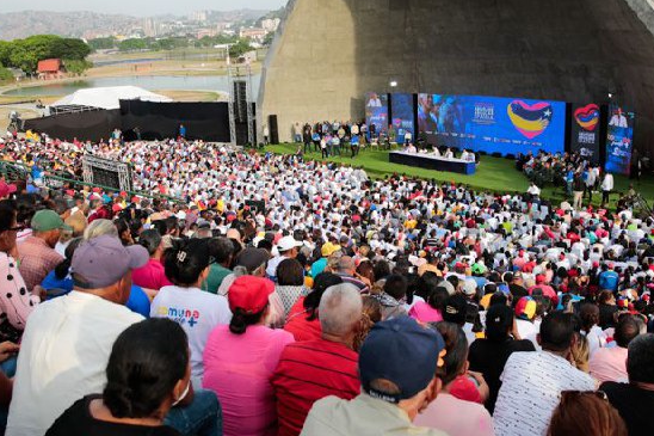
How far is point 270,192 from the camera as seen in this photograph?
19155 mm

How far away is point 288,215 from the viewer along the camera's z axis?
53.8 ft

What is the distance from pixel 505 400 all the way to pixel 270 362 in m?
1.34

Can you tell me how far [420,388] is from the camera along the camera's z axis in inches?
95.4

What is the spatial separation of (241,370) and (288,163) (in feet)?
74.8

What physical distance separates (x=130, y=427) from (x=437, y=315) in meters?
4.20

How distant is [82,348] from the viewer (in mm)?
2928

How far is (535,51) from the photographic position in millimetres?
28486

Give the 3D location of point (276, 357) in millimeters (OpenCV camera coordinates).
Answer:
(-286, 788, 3663)

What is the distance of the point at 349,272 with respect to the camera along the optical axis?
6965 millimetres

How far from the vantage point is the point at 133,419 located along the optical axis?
2.21 metres

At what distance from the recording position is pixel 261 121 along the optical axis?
1354 inches

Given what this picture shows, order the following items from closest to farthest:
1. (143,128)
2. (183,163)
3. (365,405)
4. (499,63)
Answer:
(365,405) < (183,163) < (499,63) < (143,128)

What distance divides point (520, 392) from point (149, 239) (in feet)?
15.1

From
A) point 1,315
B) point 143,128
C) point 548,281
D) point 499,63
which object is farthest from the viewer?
point 143,128

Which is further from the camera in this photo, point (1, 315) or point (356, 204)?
point (356, 204)

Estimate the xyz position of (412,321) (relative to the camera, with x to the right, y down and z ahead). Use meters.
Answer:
(0.35, 0.43, 2.66)

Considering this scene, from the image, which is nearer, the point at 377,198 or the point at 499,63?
the point at 377,198

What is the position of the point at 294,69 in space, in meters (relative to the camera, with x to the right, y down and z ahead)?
(-1.74, -7.88, 34.02)

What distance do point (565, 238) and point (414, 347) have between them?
13515 millimetres

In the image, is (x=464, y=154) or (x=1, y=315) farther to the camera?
(x=464, y=154)

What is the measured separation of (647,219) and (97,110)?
1210 inches

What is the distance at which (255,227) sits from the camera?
45.0 ft
